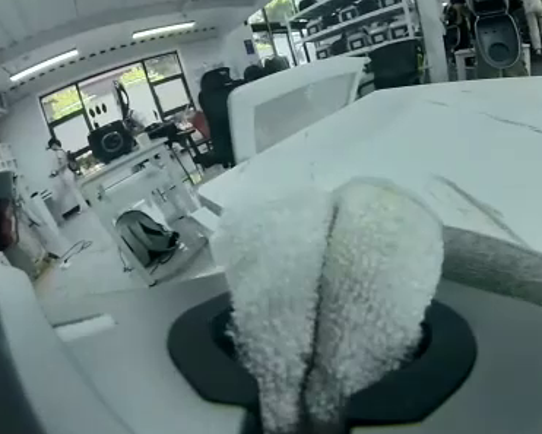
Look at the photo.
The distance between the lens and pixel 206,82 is 1.58m.
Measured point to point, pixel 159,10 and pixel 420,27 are 4.18m apart.
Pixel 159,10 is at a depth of 2.63m.
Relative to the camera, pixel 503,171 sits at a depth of 0.13m.
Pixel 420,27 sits 1.71m from the camera.
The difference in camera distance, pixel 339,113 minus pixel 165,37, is -3.70m.
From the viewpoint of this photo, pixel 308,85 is 0.40m away.
